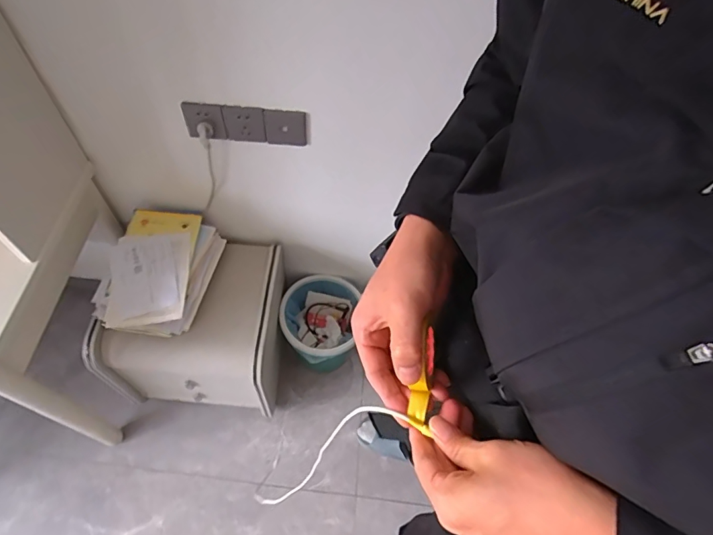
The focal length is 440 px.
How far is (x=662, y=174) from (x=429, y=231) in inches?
7.74

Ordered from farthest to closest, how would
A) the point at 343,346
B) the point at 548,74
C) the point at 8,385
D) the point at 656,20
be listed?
the point at 343,346, the point at 8,385, the point at 548,74, the point at 656,20

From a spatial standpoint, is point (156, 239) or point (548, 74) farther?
point (156, 239)

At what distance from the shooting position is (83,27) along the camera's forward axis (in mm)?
674

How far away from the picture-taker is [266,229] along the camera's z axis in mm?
1202

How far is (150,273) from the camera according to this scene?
39.94 inches

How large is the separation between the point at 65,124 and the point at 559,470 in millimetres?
1053

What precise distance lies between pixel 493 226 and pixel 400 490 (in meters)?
1.240

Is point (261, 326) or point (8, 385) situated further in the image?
point (261, 326)

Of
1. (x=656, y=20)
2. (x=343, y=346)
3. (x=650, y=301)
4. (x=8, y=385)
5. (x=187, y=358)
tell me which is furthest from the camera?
(x=343, y=346)

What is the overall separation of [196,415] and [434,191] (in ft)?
4.070

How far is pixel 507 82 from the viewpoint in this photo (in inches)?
16.92

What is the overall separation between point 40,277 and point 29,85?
381 millimetres

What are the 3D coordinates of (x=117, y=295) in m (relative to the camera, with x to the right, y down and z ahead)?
(-0.553, 0.063, 0.969)

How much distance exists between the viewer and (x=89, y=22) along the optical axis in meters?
0.665

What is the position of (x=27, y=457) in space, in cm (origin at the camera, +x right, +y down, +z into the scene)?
(-98.8, 56.9, 123.2)

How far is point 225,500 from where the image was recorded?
128.1 cm

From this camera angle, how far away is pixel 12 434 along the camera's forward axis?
125.3cm

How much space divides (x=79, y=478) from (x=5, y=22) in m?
1.218

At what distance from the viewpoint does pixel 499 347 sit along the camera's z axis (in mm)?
288

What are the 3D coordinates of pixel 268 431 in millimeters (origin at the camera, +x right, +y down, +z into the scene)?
(-282, 520, 1383)

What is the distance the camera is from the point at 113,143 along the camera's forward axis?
0.949m

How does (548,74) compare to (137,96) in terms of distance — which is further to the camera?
(137,96)
